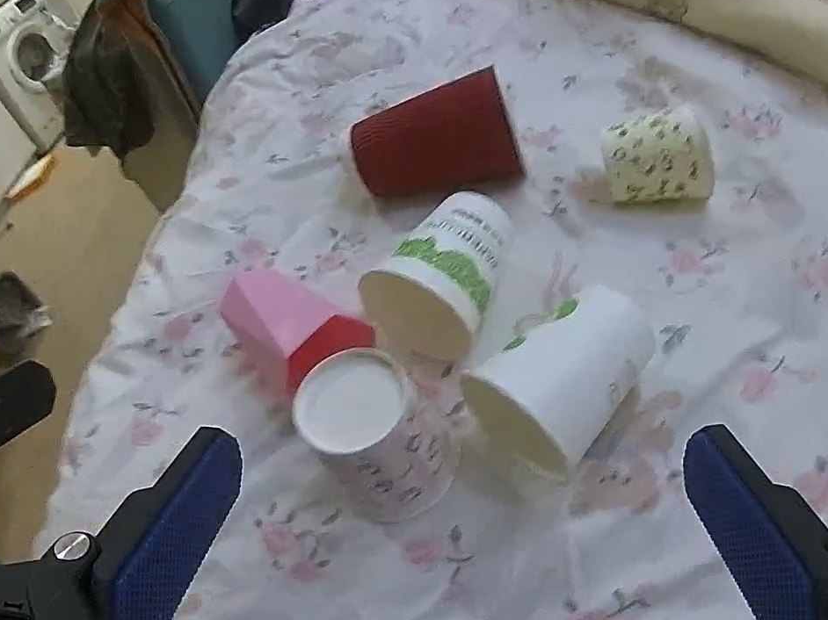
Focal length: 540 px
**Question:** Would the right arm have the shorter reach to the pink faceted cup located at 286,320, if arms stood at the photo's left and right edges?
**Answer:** no

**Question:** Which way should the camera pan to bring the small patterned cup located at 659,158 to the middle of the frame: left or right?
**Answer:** right

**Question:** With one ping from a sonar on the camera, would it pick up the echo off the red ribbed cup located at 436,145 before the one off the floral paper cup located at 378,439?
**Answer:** no

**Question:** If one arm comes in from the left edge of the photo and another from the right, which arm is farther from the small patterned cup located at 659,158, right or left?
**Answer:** left

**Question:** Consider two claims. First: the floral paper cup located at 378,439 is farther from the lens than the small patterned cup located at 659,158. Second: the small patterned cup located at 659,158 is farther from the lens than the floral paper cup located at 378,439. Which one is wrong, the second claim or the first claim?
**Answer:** the first claim

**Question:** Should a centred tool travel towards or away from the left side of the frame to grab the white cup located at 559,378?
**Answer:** away from

